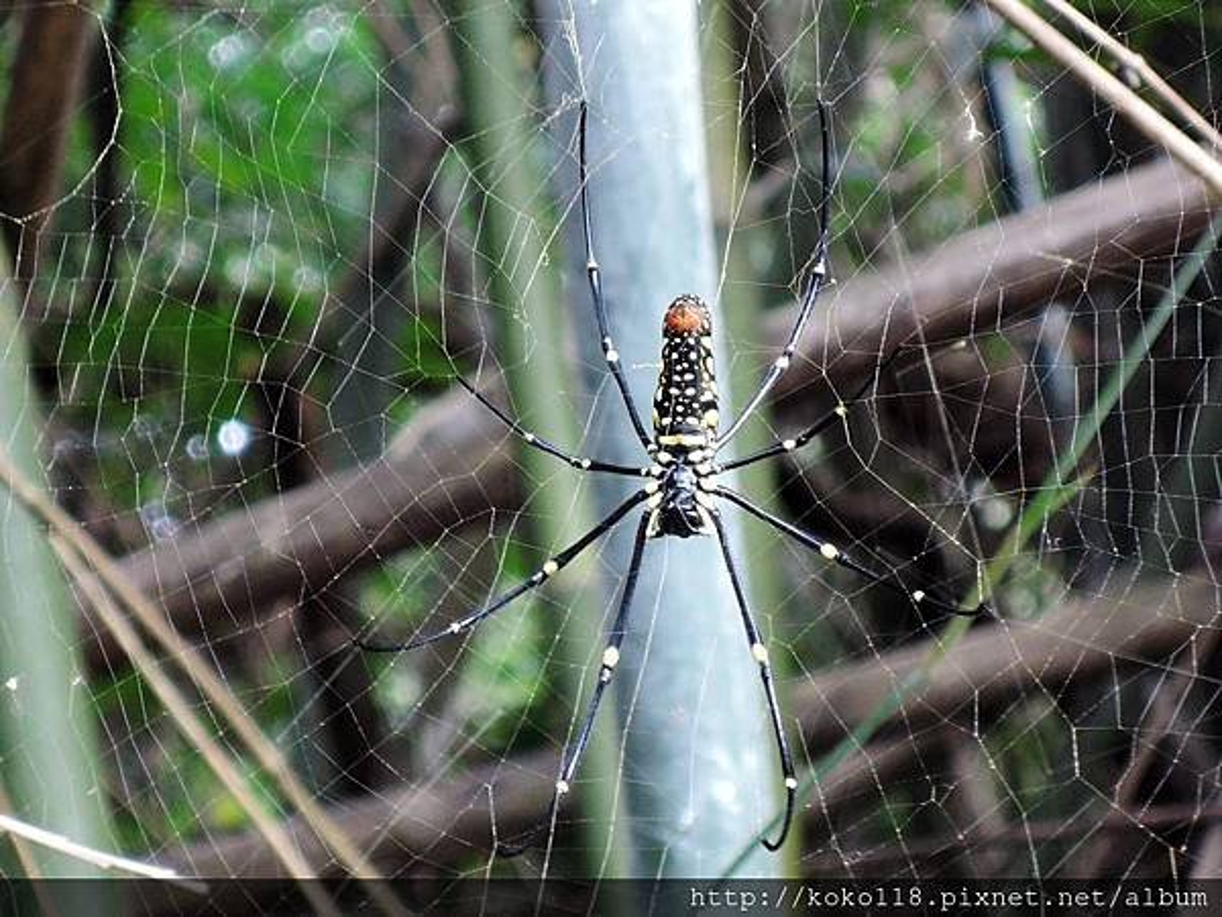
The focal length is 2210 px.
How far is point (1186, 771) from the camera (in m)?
0.493
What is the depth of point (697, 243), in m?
0.303
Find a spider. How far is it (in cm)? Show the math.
Pixel: (679, 479)
Endpoints: (520, 852), (819, 100)
Size in pixels = √((819 - 520)² + (852 - 100)²) = 809 px
True size ≈ 14.0 cm
Depth = focal length · true size / size in pixels = 2210 · 14.0 / 809 = 38.2 cm
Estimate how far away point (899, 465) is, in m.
0.527
